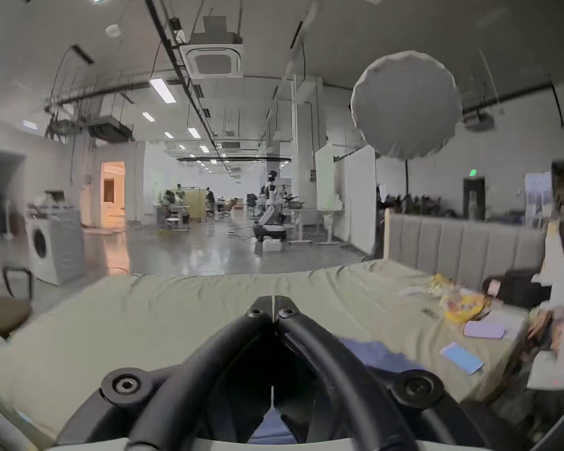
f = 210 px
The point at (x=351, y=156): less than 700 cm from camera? yep
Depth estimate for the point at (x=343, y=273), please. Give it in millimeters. approx. 1278 mm
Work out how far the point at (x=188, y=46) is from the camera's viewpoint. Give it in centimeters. approx. 220.4 cm
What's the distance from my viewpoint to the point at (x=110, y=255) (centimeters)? approx. 303.8 cm
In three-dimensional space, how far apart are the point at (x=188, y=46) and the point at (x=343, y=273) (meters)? approx. 3.594 m
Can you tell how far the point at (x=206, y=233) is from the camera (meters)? approx. 5.714 m
